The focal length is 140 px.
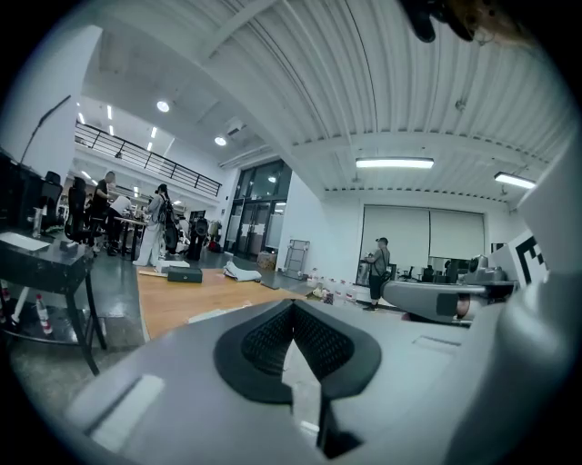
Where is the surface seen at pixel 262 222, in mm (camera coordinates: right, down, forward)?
(-1136, -446, 5439)

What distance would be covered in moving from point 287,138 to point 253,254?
172.45 inches

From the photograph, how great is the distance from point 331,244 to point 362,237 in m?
0.83

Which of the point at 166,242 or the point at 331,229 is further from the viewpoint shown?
the point at 331,229

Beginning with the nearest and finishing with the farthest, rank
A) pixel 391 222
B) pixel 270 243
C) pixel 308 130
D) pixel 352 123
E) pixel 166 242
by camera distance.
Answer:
pixel 352 123 < pixel 308 130 < pixel 166 242 < pixel 391 222 < pixel 270 243

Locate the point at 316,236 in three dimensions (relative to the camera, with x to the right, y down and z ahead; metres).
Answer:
(0.729, 0.098, 3.756)

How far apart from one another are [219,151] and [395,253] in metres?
8.41

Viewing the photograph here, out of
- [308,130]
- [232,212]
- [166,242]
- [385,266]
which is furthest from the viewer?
[232,212]

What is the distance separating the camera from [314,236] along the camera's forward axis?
379.5 centimetres

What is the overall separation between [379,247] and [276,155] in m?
5.11

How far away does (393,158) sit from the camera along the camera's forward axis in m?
1.53

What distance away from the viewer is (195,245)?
3.32m

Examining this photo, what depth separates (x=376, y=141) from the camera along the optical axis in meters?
1.54

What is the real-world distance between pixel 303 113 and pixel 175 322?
7.638ft

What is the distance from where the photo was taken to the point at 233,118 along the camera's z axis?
4181 mm

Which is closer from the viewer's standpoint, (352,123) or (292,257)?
(352,123)

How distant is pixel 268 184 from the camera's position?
567.7cm

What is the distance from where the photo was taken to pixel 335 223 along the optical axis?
11.762ft

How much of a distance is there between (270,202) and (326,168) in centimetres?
307.3

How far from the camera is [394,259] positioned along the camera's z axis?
293.0cm

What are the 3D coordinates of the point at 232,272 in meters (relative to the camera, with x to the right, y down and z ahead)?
(-0.537, 0.369, 1.185)

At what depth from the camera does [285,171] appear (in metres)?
5.39

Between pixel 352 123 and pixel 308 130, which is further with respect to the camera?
pixel 308 130
